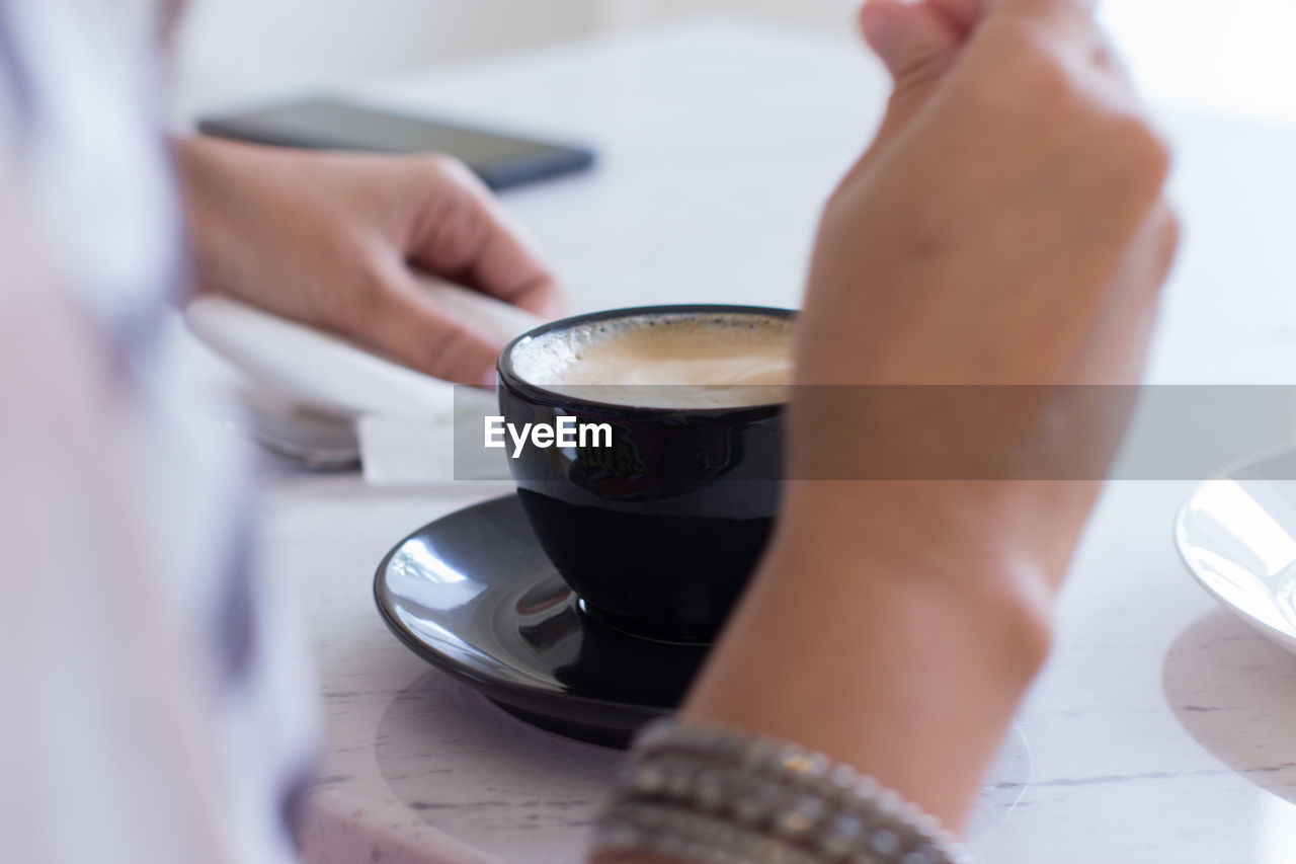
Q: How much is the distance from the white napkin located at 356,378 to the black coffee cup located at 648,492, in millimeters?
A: 190 millimeters.
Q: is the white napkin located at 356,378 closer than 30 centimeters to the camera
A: Nope.
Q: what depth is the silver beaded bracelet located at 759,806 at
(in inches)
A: 14.9 inches.
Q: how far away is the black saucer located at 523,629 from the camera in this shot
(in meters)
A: 0.487 meters.
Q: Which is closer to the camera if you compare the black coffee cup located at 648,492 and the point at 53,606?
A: The point at 53,606.
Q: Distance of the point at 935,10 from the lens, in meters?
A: 0.451 meters.
